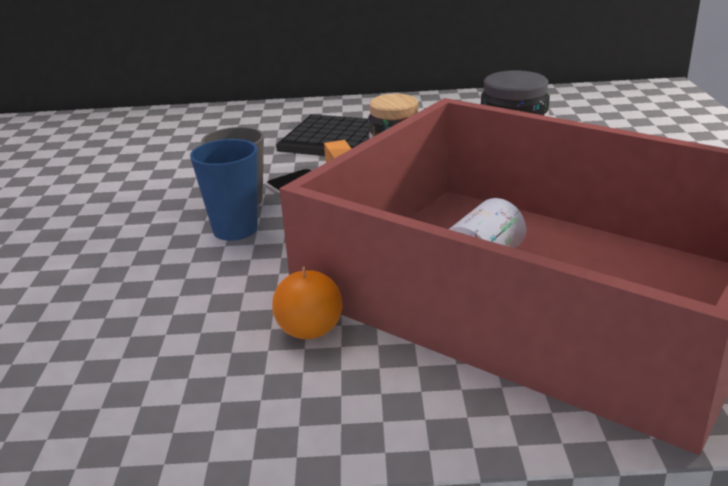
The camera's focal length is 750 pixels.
Estimate the distance from the camera to the spot at (374, 200). Round it. Spell it out. eighty-two centimetres
Estimate the distance from the camera to the spot at (114, 417). Round it. Spell it out. sixty-two centimetres
Estimate the distance from the camera to the cup seen at (228, 186). Round it. Spell it out. eighty-three centimetres
Estimate the distance from the camera to the spot at (245, 17). Round it. Spell it out. one hundred twenty-seven centimetres
